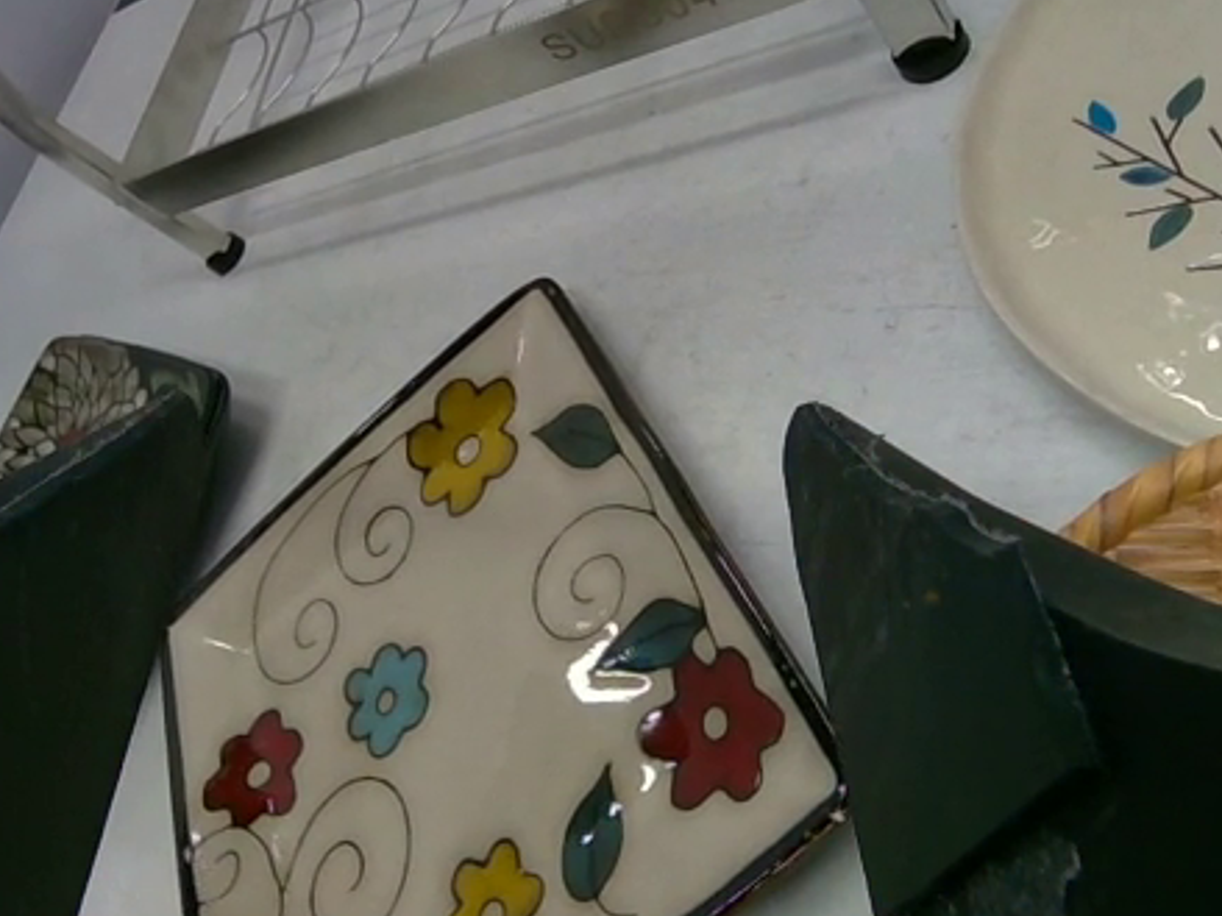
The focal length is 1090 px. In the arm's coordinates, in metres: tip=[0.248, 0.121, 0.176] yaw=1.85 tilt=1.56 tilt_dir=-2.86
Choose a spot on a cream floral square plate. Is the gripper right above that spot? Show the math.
Cream floral square plate: pixel (491, 714)
Spot straight below the gripper: (928, 719)
Error right in the image ≈ -0.128 m
Error up in the image ≈ 0.026 m
Image right, in the arm's axes = (cos(yaw), sin(yaw)) = (cos(1.85), sin(1.85)) = (-0.276, 0.961)
Image up, in the arm's axes = (-sin(yaw), cos(yaw)) = (-0.961, -0.276)
Move = error right * image right + error up * image up = -0.128 * (-0.276, 0.961) + 0.026 * (-0.961, -0.276) = (0.010, -0.130) m
Target = tip + move = (0.248, 0.121) + (0.010, -0.130) = (0.258, -0.009) m
Length of the move = sqrt(0.010^2 + (-0.130)^2) = 0.130 m
Lined up (within 0.02 m)? 0.130 >= 0.02, so no
